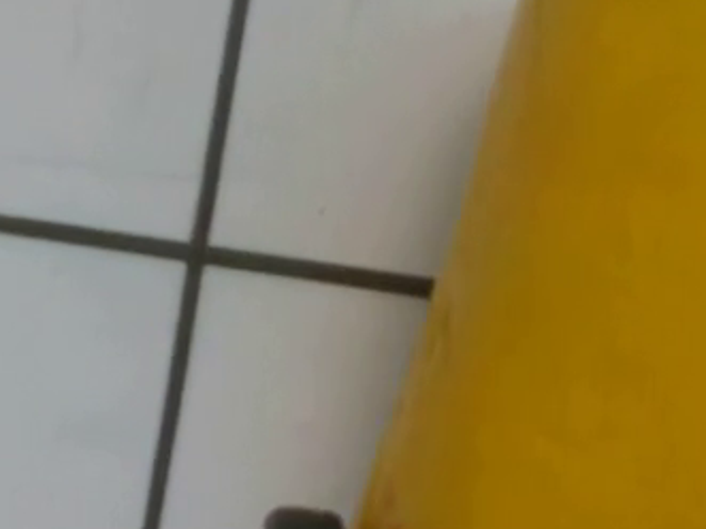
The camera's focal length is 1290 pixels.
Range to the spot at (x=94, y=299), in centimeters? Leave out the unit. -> 17.6
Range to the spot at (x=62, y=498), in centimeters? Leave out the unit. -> 17.2
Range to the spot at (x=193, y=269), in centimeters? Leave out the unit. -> 17.5
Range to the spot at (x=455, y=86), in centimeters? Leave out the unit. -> 16.7
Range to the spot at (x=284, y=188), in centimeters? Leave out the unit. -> 17.2
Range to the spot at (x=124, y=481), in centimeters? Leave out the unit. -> 17.2
